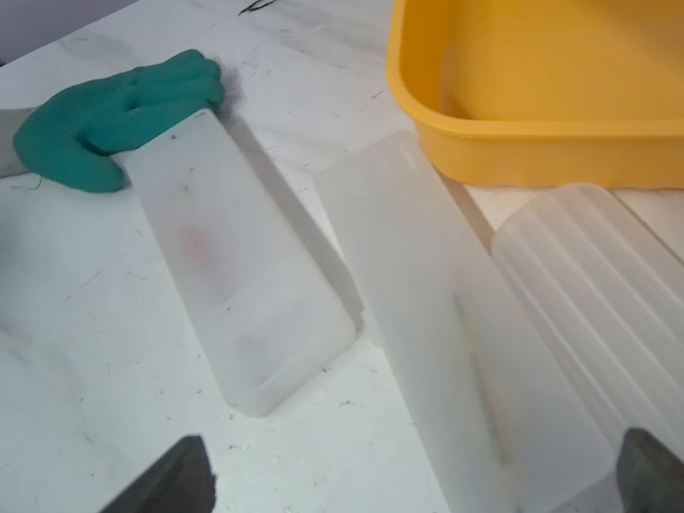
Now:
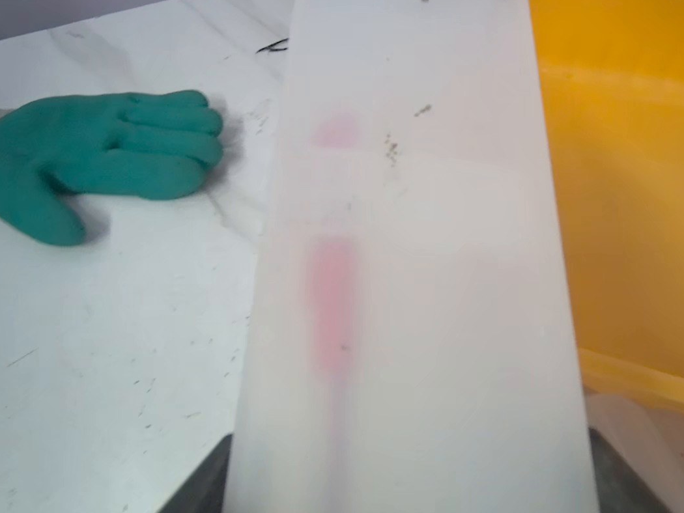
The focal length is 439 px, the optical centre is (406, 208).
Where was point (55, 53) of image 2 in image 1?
[67, 57]
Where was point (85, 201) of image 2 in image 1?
[118, 158]
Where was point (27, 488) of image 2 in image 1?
[119, 360]
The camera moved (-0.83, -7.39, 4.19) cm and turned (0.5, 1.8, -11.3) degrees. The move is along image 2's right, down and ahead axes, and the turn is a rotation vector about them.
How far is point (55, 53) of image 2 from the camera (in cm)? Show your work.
Match in image 1: (67, 57)
Lens distortion: small, but non-square pixels can throw off triangulation
Estimated depth: about 38.4 cm
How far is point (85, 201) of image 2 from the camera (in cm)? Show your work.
Match in image 1: (118, 158)
Lens distortion: small
Corrected for the turn = (118, 158) rotated by (-0.5, -1.8, 11.3) degrees = (114, 103)
Disparity in y = 103 - 201 = -98 px
Pixels from centre = 103 - 208 = -105 px
Depth = (focal length * move down - pixels from centre * move ahead) / disparity = (439 * (-7.39) - (-105) * 4.19) / (-98) = (-3244.21 - (-439.95)) / (-98) = -2804.26 / (-98) = 28.6 cm
